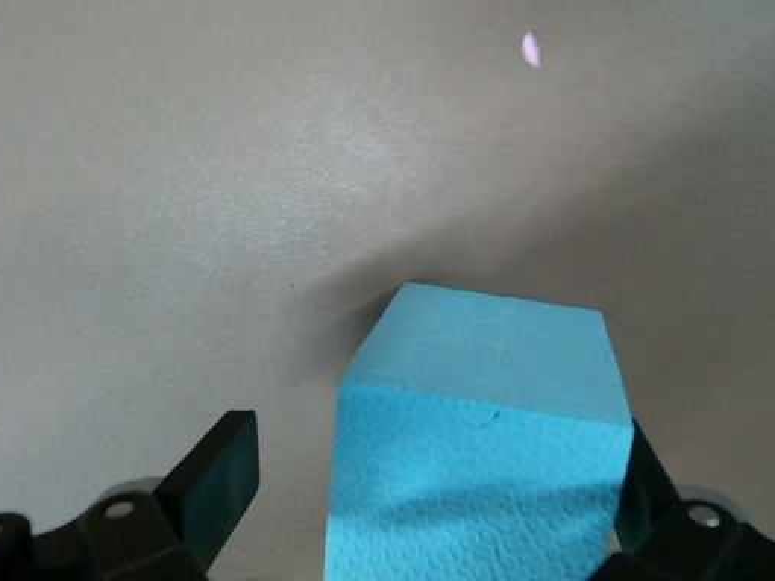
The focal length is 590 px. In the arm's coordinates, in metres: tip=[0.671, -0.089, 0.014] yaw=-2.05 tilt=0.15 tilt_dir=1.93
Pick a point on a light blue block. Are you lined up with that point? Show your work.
Light blue block: pixel (478, 454)
Where the gripper would land: (431, 445)
Offset right in the image ~ 0.016 m
Offset up in the image ~ 0.023 m
Image right, in the arm's axes = (cos(yaw), sin(yaw)) = (cos(-2.05), sin(-2.05)) = (-0.461, -0.887)
Image up, in the arm's axes = (-sin(yaw), cos(yaw)) = (0.887, -0.461)
Move = offset right * image right + offset up * image up = 0.016 * (-0.461, -0.887) + 0.023 * (0.887, -0.461) = (0.013, -0.025) m
Goal = tip + move = (0.671, -0.089) + (0.013, -0.025) = (0.684, -0.114) m
Distance to move = sqrt(0.013**2 + (-0.025)**2) = 0.028 m
Lined up (within 0.02 m)? 0.028 >= 0.02, so no
